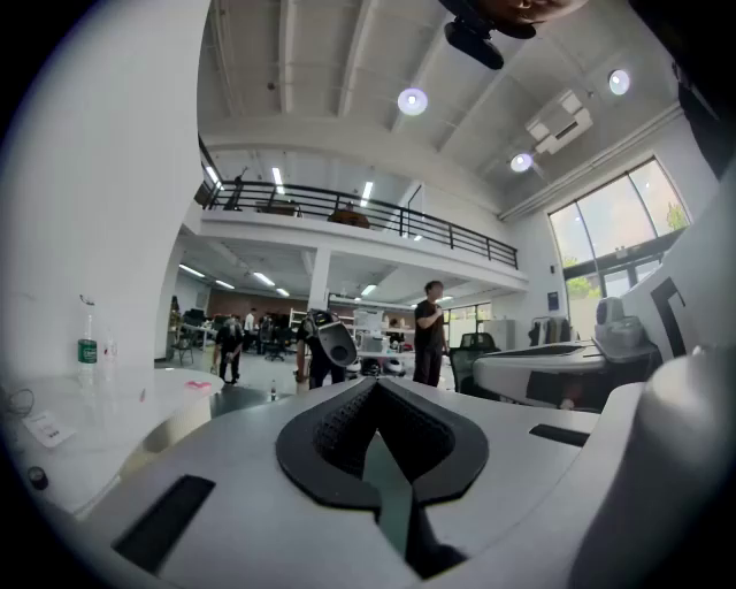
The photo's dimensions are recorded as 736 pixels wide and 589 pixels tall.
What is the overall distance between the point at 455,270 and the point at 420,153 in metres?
3.208

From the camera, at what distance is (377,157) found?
3447 mm

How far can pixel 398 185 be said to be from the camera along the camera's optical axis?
15.169 feet

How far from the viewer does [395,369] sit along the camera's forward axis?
2628mm

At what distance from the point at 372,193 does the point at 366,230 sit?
307.1 cm

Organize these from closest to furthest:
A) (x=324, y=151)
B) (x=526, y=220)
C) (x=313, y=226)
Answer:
1. (x=313, y=226)
2. (x=324, y=151)
3. (x=526, y=220)

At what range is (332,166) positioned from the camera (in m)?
4.124

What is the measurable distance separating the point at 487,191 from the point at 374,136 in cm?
366.4

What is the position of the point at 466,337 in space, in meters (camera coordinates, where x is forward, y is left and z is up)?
(1.529, -0.894, -0.412)

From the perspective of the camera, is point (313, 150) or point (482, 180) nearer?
point (313, 150)

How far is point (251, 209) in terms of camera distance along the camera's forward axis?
264.4cm

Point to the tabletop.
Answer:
(79, 420)

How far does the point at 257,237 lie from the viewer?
2.410 metres

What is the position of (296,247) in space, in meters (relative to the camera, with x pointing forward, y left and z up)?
(2.662, 1.268, 0.774)

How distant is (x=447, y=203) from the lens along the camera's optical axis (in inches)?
162.70

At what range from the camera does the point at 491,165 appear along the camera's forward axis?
359.4 centimetres

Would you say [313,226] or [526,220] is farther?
[526,220]

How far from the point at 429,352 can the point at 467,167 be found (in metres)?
5.218
